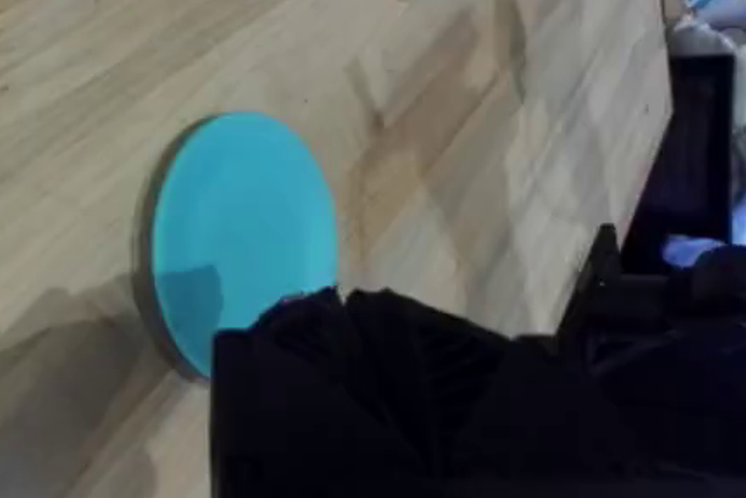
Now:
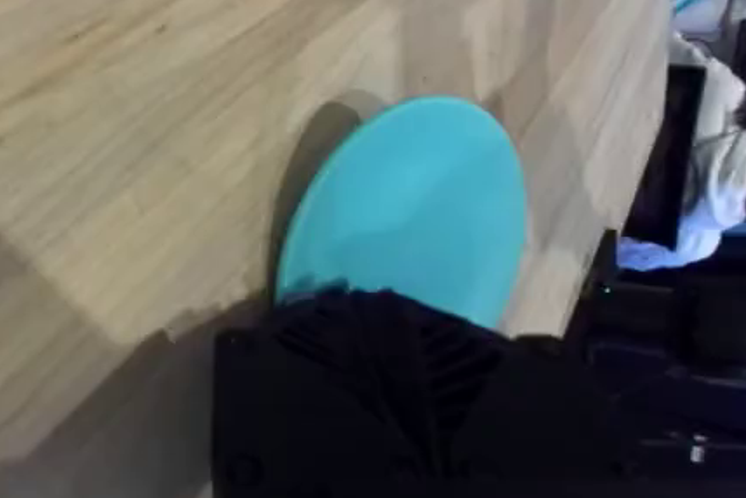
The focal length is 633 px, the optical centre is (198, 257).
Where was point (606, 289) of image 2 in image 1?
[600, 283]
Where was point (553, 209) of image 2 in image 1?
[514, 207]
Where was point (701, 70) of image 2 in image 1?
[730, 58]
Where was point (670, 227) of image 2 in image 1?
[723, 220]
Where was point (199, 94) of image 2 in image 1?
[49, 133]
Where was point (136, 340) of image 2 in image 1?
[10, 326]
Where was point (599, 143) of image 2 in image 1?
[571, 141]
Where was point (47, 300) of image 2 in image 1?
out of view
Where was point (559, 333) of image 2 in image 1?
[551, 329]
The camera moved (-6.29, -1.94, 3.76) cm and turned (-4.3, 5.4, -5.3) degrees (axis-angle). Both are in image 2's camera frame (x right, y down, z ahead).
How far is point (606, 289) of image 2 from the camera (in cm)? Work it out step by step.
Same point in image 1: (600, 283)
Lens distortion: small
Without the rotation = (600, 283) rotated by (4.3, -5.4, 5.3) degrees = (518, 268)
Parallax in x = 518 - 606 = -88 px
Pixels from centre = 518 - 198 = 320 px
Depth = (focal length · move right - pixels from centre · move ahead) / parallax = (633 · (-6.29) - 320 · 3.76) / (-88) = (-3981.57 - 1203.2) / (-88) = -5184.77 / (-88) = 58.9 cm
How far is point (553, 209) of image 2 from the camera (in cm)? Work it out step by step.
Same point in image 1: (514, 207)
Lens distortion: small
Without the rotation = (514, 207) rotated by (4.3, -5.4, 5.3) degrees = (450, 188)
Parallax in x = 450 - 553 = -103 px
Pixels from centre = 450 - 198 = 252 px
Depth = (focal length · move right - pixels from centre · move ahead) / parallax = (633 · (-6.29) - 252 · 3.76) / (-103) = (-3981.57 - 947.52) / (-103) = -4929.09 / (-103) = 47.9 cm
